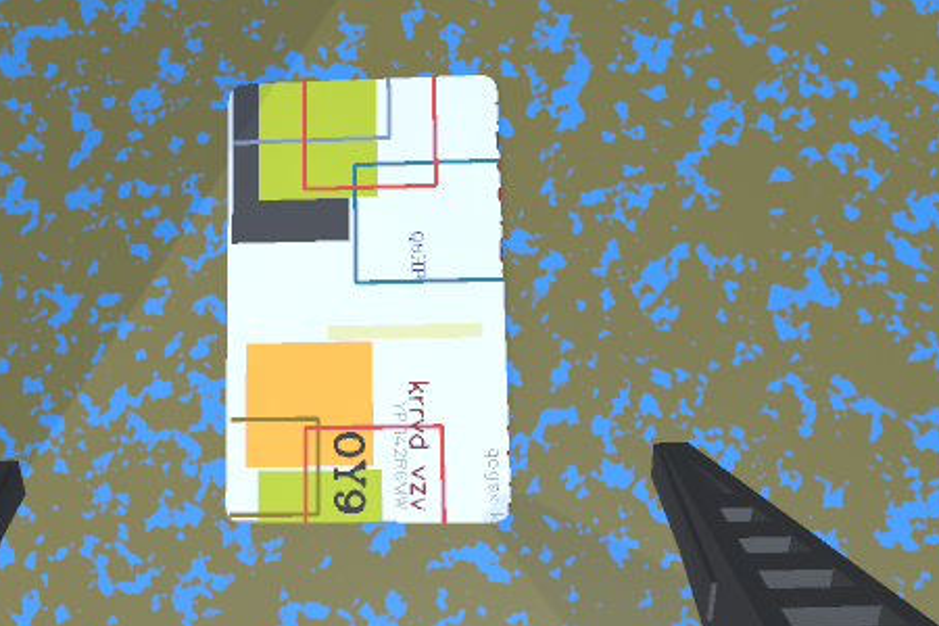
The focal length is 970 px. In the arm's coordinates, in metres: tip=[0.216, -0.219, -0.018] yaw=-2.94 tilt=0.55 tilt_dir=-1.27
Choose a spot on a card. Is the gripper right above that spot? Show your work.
Card: pixel (366, 303)
Where the gripper would land: (377, 434)
Gap right in the image ≈ -0.001 m
Gap up in the image ≈ 0.025 m
Image right, in the arm's axes = (cos(yaw), sin(yaw)) = (cos(-2.94), sin(-2.94)) = (-0.980, -0.200)
Image up, in the arm's axes = (-sin(yaw), cos(yaw)) = (0.200, -0.980)
Move = gap right × image right + gap up × image up = -0.001 × (-0.980, -0.200) + 0.025 × (0.200, -0.980) = (0.006, -0.024) m
New position = tip + move = (0.216, -0.219) + (0.006, -0.024) = (0.222, -0.243) m
Distance to move = √(0.006² + (-0.024)²) = 0.025 m
Lined up (within 0.02 m)? 0.025 ≥ 0.02, so no
